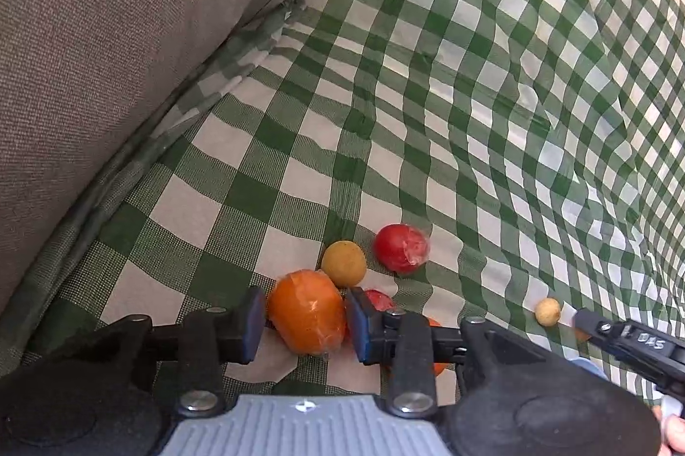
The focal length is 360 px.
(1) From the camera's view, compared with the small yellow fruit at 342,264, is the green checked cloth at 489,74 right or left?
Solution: right
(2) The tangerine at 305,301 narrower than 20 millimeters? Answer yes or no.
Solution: no
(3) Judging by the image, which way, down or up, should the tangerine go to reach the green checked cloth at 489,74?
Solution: up
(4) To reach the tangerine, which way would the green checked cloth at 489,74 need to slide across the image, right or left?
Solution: left
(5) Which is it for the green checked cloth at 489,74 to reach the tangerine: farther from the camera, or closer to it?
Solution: closer
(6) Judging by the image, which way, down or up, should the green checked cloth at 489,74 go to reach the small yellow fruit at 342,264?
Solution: down
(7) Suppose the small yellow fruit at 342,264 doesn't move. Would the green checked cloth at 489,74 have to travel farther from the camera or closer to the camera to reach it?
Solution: closer
